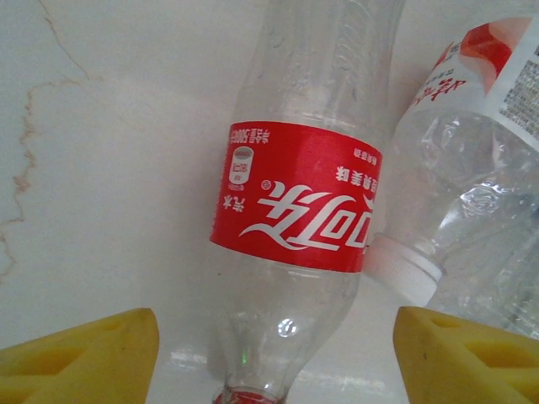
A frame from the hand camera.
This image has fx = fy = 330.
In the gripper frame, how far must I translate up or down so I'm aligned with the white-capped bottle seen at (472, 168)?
2.8 centimetres up.

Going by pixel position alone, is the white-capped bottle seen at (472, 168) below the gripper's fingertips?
No.

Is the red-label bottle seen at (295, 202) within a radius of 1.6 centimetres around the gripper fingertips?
No.

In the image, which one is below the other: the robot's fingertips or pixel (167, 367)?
Pixel (167, 367).

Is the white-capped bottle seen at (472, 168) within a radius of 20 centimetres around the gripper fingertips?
Yes.

